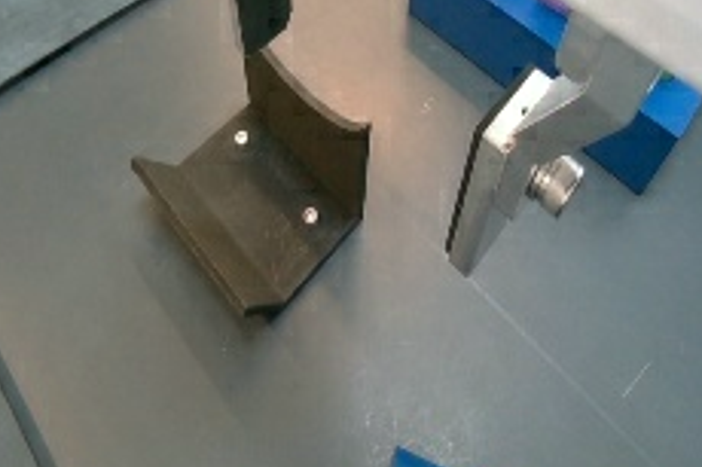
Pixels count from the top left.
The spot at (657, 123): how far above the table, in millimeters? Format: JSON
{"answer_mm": 49}
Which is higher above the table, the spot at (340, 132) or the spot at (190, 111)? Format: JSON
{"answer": "spot at (340, 132)"}
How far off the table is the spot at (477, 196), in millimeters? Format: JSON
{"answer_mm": 192}
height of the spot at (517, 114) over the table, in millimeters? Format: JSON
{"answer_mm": 207}
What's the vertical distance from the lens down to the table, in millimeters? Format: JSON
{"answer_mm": 283}
